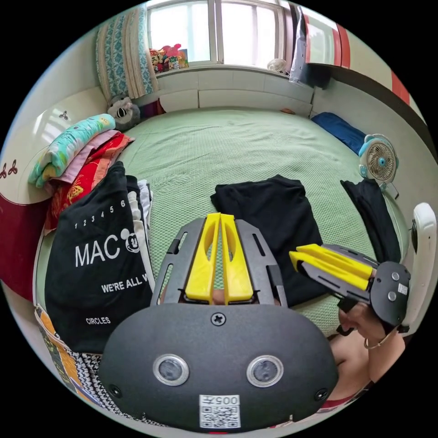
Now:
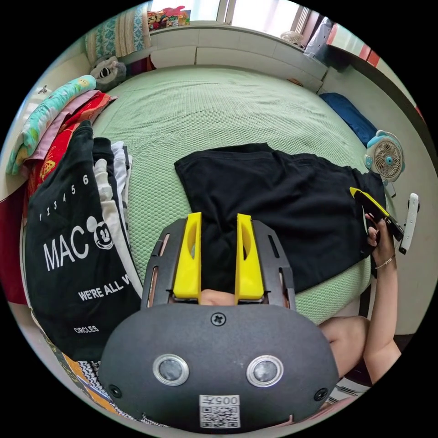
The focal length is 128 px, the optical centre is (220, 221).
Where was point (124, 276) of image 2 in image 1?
[144, 274]
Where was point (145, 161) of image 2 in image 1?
[163, 196]
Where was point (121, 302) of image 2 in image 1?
[136, 297]
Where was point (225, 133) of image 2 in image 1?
[225, 172]
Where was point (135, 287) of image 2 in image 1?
[150, 285]
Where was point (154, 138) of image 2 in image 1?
[170, 178]
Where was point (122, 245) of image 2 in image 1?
[144, 252]
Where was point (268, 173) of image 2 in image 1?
[259, 200]
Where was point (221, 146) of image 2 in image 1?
[222, 183]
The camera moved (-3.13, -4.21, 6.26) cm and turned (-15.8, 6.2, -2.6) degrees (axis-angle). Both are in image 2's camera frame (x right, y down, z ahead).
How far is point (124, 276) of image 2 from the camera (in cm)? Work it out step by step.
Match in image 1: (144, 274)
Lens distortion: too large to triangulate
Depth ≈ 14.1 cm
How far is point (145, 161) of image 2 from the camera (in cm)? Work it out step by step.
Match in image 1: (163, 196)
Lens distortion: too large to triangulate
Depth ≈ 26.1 cm
